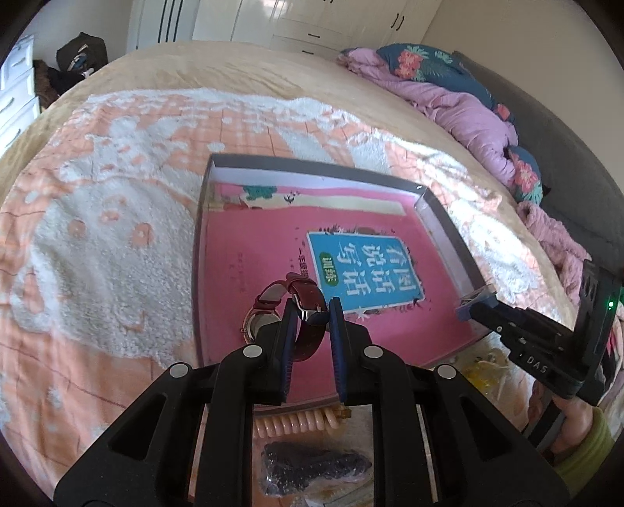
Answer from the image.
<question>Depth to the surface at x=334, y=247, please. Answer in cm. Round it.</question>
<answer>23 centimetres</answer>
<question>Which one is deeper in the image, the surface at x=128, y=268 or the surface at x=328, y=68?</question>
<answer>The surface at x=328, y=68</answer>
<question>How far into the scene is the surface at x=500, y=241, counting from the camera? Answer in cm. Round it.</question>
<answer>40 centimetres</answer>
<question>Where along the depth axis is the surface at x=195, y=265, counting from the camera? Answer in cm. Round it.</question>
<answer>14 centimetres</answer>
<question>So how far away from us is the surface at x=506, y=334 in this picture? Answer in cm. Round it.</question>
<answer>15 centimetres</answer>
